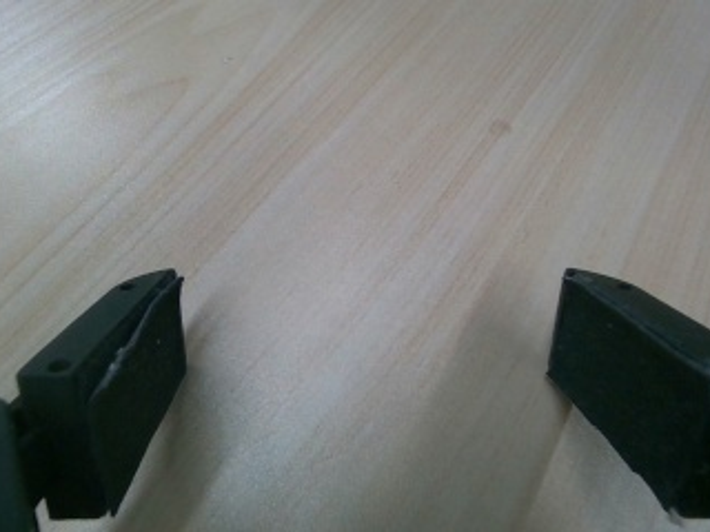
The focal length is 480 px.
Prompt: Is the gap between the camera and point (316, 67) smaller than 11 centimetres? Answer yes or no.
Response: no

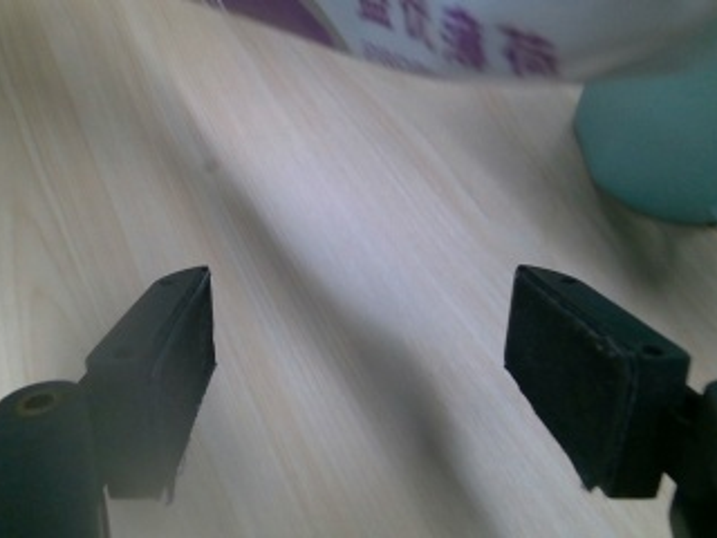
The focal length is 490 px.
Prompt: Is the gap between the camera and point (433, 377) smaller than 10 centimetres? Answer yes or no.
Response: no

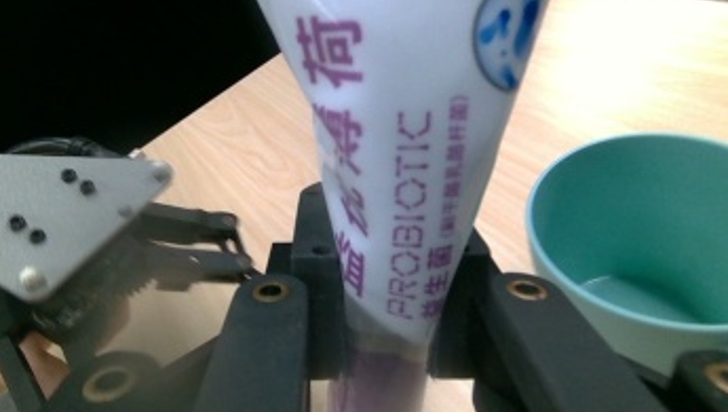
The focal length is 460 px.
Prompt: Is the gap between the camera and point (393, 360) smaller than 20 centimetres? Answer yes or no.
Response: yes

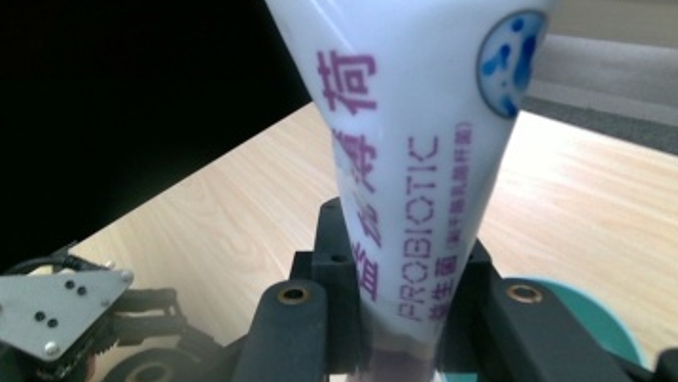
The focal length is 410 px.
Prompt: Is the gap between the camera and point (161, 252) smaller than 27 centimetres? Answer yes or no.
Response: no

